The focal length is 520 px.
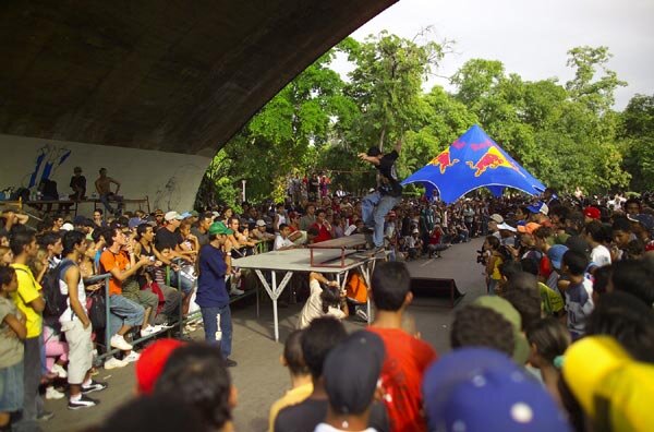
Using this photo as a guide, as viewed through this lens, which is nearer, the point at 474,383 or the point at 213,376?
the point at 474,383

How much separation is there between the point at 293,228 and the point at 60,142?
963 centimetres

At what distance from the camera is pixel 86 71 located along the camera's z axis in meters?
15.7

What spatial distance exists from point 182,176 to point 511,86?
3082 centimetres

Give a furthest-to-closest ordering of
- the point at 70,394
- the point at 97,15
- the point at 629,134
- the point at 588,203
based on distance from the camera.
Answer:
1. the point at 629,134
2. the point at 588,203
3. the point at 97,15
4. the point at 70,394

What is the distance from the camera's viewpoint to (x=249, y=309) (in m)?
10.9

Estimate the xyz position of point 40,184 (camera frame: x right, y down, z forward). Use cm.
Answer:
(-922, -100, 1672)

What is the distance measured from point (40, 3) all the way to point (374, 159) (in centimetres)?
1022

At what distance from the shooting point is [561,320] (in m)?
5.39

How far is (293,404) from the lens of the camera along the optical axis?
2.93 meters

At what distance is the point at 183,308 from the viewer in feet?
29.0

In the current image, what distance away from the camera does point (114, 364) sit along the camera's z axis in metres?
7.04

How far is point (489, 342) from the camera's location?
2299 millimetres

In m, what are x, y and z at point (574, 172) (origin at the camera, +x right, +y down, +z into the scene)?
(19.10, -3.32, 39.97)

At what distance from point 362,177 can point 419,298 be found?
83.6 feet

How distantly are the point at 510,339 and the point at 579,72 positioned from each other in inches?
2380

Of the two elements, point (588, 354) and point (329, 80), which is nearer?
point (588, 354)

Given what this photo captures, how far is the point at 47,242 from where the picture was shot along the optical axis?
6383mm

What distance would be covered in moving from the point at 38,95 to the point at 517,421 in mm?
17134

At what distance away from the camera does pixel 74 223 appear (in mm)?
10031

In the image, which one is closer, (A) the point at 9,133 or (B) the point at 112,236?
(B) the point at 112,236

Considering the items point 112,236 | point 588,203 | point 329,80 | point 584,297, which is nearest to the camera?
point 584,297

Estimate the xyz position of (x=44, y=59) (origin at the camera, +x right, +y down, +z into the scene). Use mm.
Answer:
(-7857, -4345, 14414)
